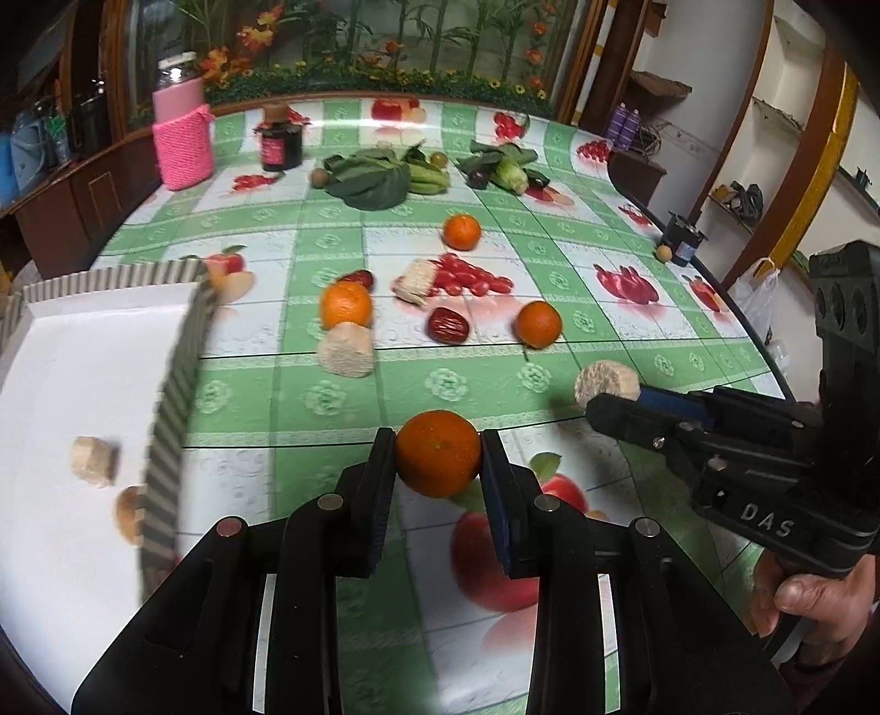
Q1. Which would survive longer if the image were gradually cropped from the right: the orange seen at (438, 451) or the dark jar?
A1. the dark jar

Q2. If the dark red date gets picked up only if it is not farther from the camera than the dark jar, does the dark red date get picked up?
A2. yes

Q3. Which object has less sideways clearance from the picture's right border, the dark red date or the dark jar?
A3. the dark red date

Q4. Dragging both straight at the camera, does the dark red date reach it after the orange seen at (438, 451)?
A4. yes

